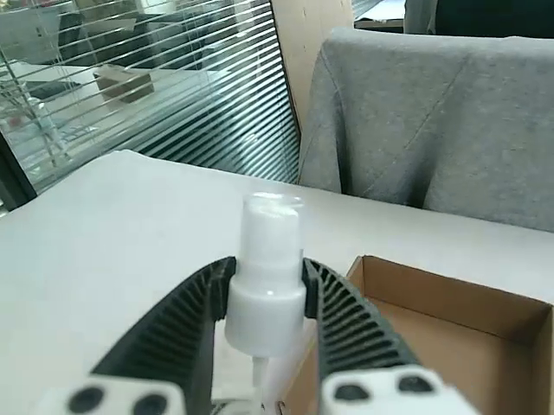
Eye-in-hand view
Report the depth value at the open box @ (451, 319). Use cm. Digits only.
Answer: 34.8
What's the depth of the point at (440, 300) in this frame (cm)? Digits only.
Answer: 34.5
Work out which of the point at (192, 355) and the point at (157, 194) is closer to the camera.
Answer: point at (192, 355)
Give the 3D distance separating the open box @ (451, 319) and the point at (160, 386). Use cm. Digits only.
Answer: 33.1
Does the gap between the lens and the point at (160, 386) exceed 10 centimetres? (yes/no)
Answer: no
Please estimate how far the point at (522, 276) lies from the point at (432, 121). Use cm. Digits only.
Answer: 18.7
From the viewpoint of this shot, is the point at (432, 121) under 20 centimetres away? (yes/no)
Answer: no
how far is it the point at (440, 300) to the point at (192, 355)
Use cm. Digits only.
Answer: 30.6
